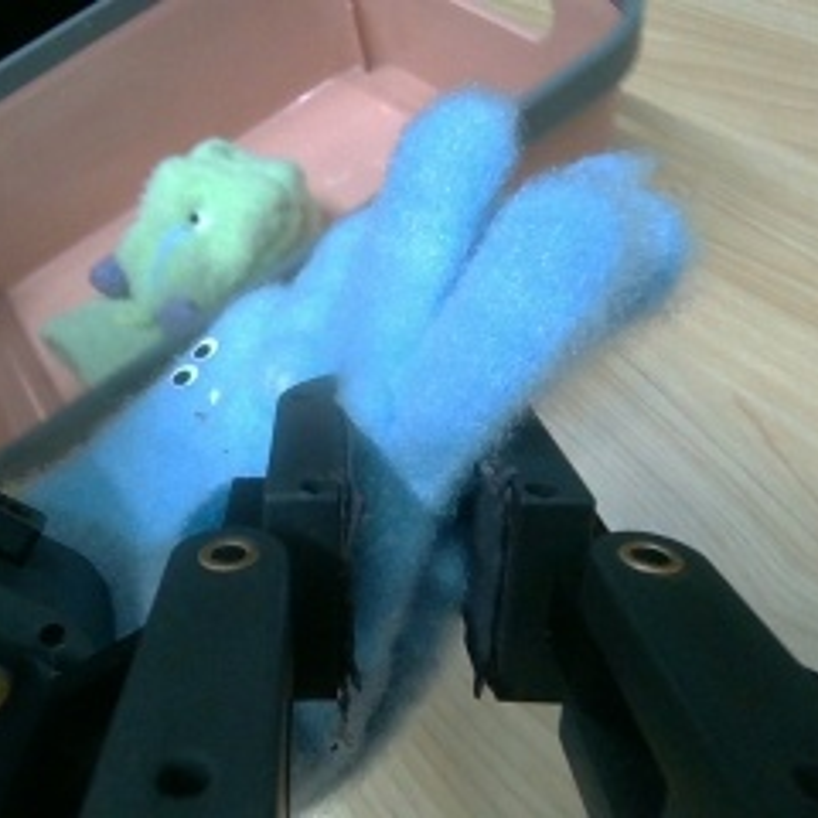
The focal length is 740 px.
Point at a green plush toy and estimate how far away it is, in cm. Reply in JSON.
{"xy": [219, 233], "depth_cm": 27.1}
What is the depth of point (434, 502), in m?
0.08
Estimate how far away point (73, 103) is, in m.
0.32
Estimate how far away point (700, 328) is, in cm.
25.3
